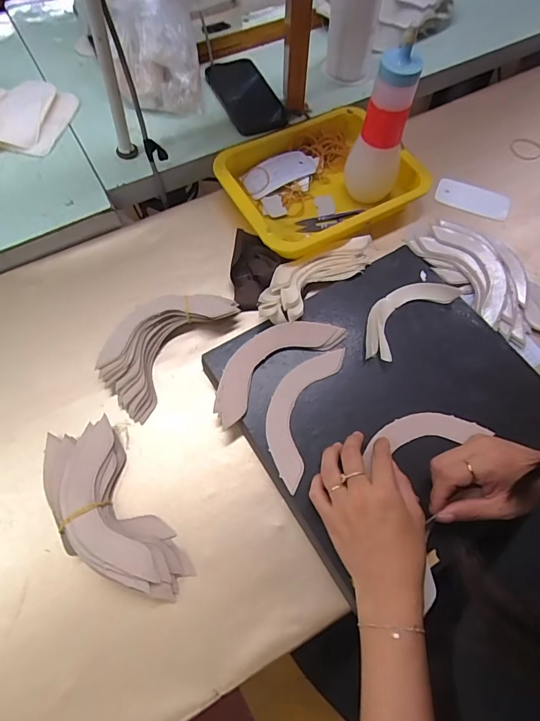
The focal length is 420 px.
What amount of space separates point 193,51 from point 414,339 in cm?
51.2

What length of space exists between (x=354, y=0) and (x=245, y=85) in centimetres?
21.7

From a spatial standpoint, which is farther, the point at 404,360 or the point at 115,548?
the point at 404,360

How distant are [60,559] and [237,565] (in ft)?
0.55

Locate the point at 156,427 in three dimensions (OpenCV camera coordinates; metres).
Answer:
(-0.123, 0.072, 0.455)

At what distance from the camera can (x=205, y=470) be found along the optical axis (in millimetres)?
439

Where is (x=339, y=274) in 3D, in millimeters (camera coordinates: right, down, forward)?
(86, -107, 526)

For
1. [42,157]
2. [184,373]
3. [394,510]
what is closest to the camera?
[394,510]

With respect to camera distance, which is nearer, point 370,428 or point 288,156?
point 370,428

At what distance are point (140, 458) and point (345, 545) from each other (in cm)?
22.2

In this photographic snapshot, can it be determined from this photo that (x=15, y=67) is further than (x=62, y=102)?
Yes

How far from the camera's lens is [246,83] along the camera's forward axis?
72.4 centimetres

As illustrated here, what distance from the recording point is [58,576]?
391 mm

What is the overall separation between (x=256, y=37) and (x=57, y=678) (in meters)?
0.89

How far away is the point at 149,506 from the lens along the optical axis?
42.1 centimetres

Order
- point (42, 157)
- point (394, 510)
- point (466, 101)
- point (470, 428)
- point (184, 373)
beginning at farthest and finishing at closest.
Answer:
1. point (466, 101)
2. point (42, 157)
3. point (184, 373)
4. point (470, 428)
5. point (394, 510)

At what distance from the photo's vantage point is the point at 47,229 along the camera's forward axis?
53.3 cm

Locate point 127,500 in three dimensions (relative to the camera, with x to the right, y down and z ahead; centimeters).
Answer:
(-14.2, 14.0, 42.1)

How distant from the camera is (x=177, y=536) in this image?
410mm

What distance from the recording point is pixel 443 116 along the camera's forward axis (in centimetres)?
66.6

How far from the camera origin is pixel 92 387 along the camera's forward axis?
1.540 feet

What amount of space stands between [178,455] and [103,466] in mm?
74

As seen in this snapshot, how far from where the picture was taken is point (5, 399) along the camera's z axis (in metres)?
0.46
